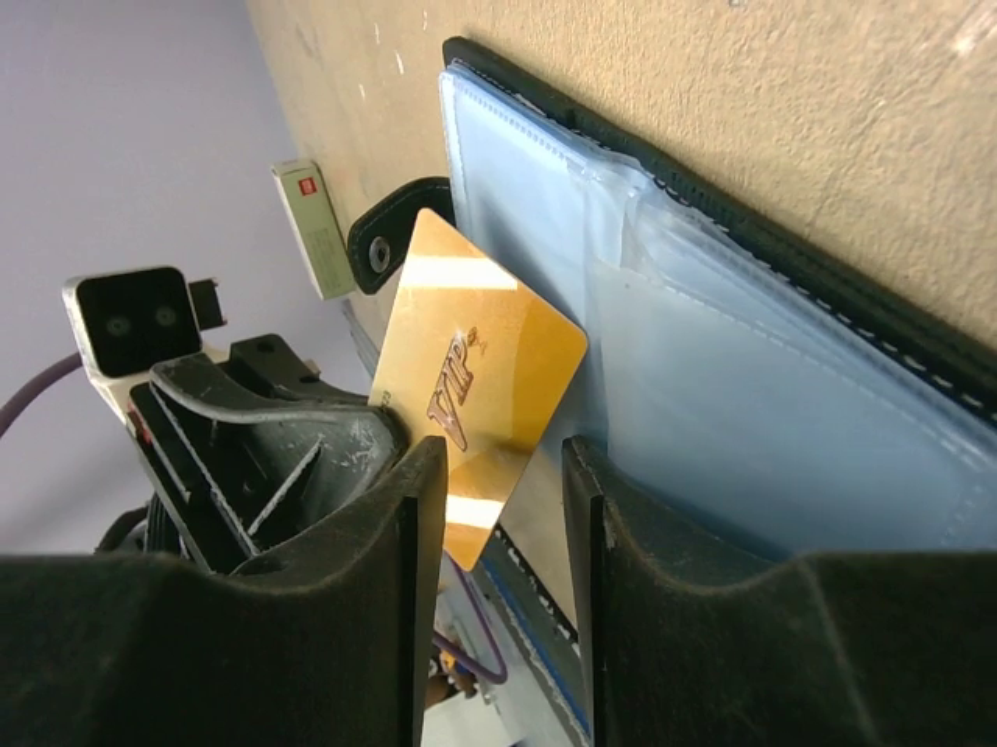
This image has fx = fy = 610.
On the screen, to get to the small white-and-red box near (320, 226), which vertical direction does the gold credit card near (475, 366) need to take? up
Which way does the gold credit card near (475, 366) need to move relative to the camera to reach the small white-and-red box near (320, 226), farther or closer? farther
Horizontally in the photo, is the path from the small white-and-red box near (320, 226) to the gold credit card near (475, 366) to the right or to the left? right
